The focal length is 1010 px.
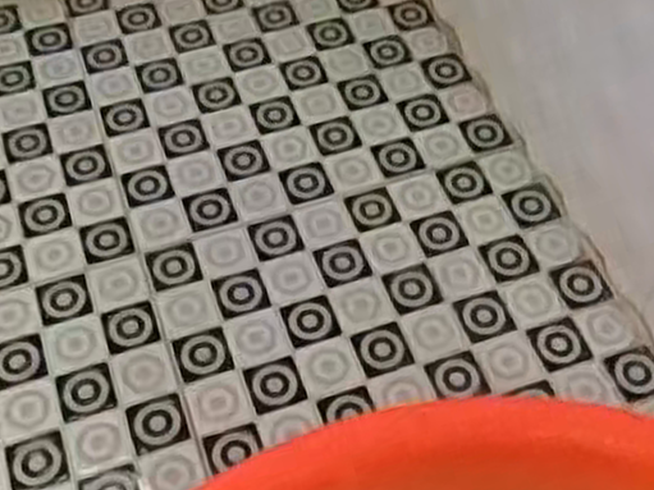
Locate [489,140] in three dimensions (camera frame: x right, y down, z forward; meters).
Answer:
(0.121, -0.078, 0.744)

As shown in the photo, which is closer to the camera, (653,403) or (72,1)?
(653,403)

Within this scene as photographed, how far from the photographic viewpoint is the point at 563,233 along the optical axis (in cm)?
69.3

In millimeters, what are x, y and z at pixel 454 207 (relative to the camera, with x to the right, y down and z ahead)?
(90, -27, 708)

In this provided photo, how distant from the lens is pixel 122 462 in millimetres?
596

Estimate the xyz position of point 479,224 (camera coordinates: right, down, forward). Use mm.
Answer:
(106, -15, 701)

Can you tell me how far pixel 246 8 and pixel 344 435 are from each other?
1.546 feet

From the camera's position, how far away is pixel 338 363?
636 millimetres

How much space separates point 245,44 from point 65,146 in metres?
0.17

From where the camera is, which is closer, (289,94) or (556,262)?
(556,262)

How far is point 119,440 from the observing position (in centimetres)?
60.5

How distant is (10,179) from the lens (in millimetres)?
723

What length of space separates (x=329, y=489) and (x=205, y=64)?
425mm

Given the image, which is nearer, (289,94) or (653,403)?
(653,403)

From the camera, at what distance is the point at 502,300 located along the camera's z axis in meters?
0.66

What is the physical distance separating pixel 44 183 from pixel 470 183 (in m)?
0.30

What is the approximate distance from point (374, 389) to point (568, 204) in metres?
0.19

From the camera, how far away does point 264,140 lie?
0.74 metres

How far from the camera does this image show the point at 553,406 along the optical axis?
1.539 ft

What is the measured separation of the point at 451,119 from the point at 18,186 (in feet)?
1.04

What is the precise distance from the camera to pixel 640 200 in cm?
60.6
